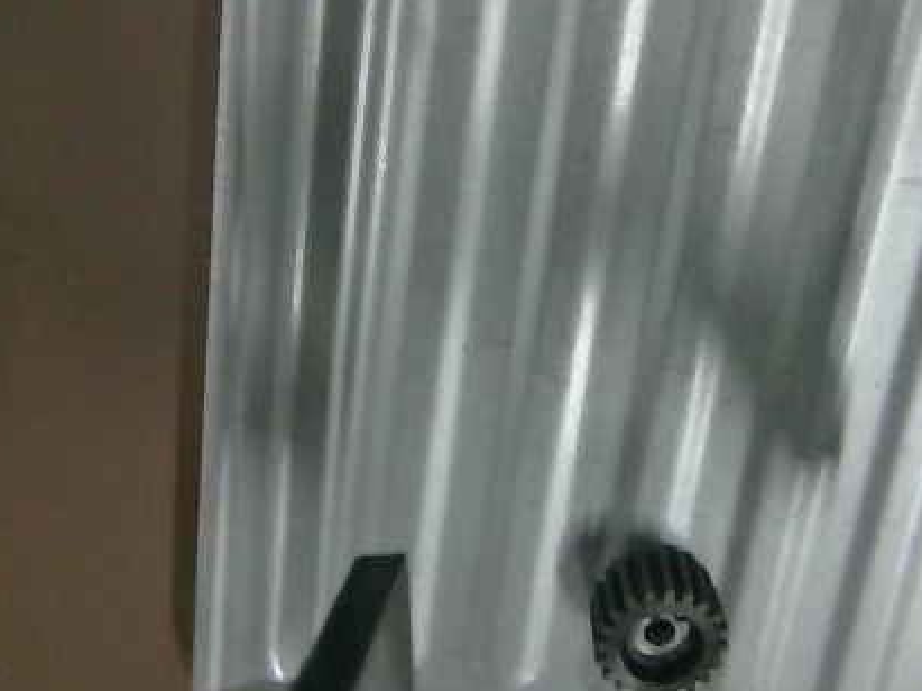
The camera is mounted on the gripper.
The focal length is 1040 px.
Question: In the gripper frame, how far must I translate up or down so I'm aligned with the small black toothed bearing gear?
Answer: 0.4 inches down

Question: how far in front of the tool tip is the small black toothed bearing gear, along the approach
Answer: 0.4 inches

